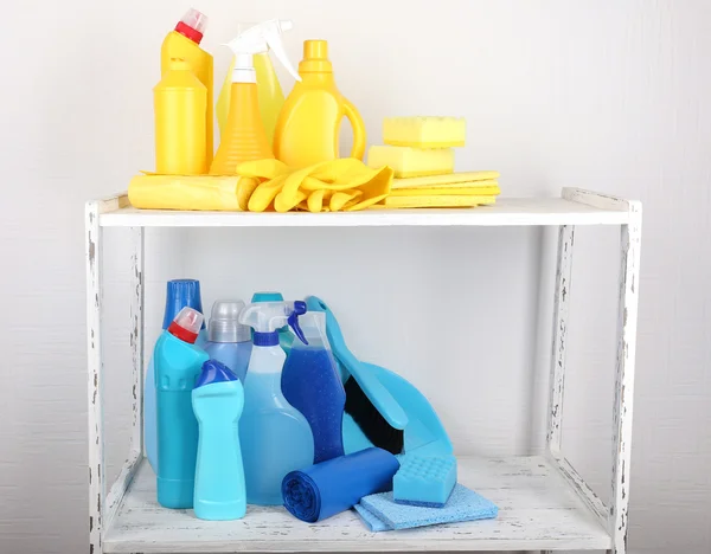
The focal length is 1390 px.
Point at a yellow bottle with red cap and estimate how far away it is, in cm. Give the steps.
Position in the image: (196, 62)
Opposite edges: (183, 17), (209, 166)
Span in pixels = √((209 − 183)² + (166 − 17)²) = 151 px
True span ≈ 20.5 cm
Depth = focal length × true span / span in pixels = 1390 × 20.5 / 151 = 188.7 cm
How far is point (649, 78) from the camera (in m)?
2.14
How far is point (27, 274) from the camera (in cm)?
213.8
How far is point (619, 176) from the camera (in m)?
2.16
